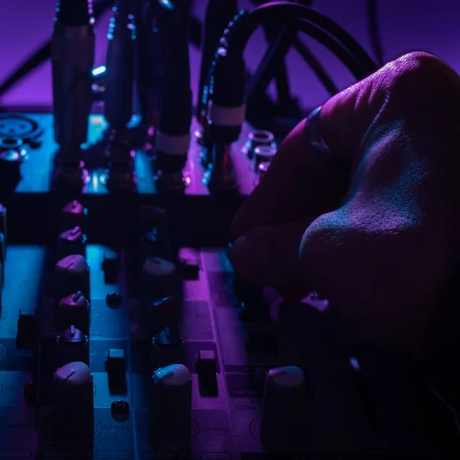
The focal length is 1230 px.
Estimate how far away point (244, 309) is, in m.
0.331
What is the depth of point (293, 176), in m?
0.335
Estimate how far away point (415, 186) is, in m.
0.271
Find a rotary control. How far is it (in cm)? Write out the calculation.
Location: (283, 408)
Edges: (280, 451), (286, 366)
Apparent size = √((286 - 280)² + (451 - 366)²) = 85 px
Physical size ≈ 2.0 cm
Distance = focal length × physical size / apparent size = 1230 × 2.0 / 85 = 28.9 cm
